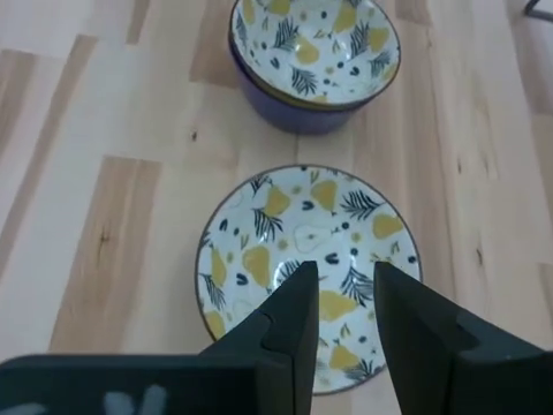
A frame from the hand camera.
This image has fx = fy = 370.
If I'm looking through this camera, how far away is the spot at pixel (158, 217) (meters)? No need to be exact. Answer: Estimated at 0.26m.
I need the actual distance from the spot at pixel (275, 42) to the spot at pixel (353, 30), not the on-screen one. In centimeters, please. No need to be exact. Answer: It comes to 6cm.
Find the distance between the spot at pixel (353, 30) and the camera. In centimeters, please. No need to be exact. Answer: Roughly 29cm.
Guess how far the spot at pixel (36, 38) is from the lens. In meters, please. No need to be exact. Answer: Close to 0.30m.
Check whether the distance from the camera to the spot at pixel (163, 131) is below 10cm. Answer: no
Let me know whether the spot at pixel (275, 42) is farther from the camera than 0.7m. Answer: no
